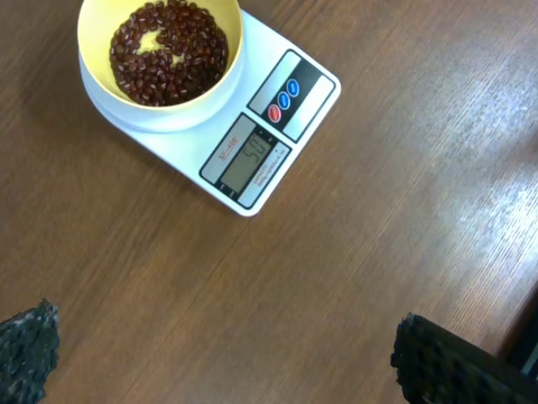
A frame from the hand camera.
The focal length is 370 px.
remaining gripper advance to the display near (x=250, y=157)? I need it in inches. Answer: Roughly 9.2 inches ahead of the tips.
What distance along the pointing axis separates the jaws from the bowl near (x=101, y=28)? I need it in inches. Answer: Estimated 9.6 inches.
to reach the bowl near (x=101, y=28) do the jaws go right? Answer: no
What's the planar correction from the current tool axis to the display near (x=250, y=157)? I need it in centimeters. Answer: It's 1.6 centimeters to the right and 3.3 centimeters down.
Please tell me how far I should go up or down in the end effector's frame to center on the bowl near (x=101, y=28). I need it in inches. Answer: The up/down offset of the bowl near (x=101, y=28) from the tool axis, in the gripper frame, is 2.7 inches up.
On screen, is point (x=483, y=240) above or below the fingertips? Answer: Point (x=483, y=240) appears above the fingertips in the photo.
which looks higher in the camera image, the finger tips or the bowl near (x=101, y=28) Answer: The bowl near (x=101, y=28) is higher in the camera image.
